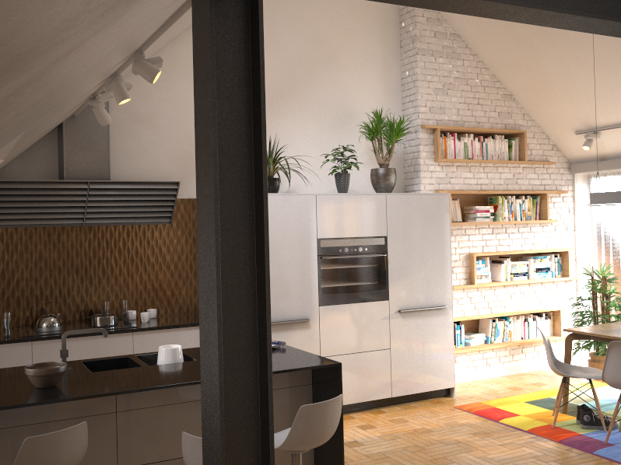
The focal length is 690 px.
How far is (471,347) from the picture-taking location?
7492 millimetres

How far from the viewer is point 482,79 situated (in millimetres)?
7646

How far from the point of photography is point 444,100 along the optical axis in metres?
7.39

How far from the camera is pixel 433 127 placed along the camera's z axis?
23.7ft

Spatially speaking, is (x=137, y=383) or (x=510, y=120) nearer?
(x=137, y=383)

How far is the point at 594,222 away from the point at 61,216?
581cm

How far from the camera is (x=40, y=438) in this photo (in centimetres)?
288

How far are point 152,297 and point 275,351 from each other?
2.17 metres

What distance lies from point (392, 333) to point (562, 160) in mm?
3348

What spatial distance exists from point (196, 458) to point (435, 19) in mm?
5816

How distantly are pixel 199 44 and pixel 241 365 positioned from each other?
791mm

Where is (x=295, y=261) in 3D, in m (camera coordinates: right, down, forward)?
(-0.13, 0.25, 5.99)

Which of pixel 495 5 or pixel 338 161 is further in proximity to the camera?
pixel 338 161

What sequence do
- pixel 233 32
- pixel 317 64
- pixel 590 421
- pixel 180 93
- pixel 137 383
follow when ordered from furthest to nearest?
pixel 317 64
pixel 180 93
pixel 590 421
pixel 137 383
pixel 233 32

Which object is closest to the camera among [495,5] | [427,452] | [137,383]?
[495,5]

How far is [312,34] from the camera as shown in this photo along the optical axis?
697cm

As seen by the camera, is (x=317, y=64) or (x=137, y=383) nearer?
(x=137, y=383)

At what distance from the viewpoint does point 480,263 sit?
7.69 meters

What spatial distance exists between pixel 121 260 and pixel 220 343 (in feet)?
15.4

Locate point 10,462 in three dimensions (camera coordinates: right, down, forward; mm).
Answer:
(-1517, 1162, 3490)

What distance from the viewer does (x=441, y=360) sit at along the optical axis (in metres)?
6.72

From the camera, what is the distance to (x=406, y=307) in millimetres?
6537

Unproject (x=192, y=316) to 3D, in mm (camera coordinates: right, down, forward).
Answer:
(-1053, 753, 6158)
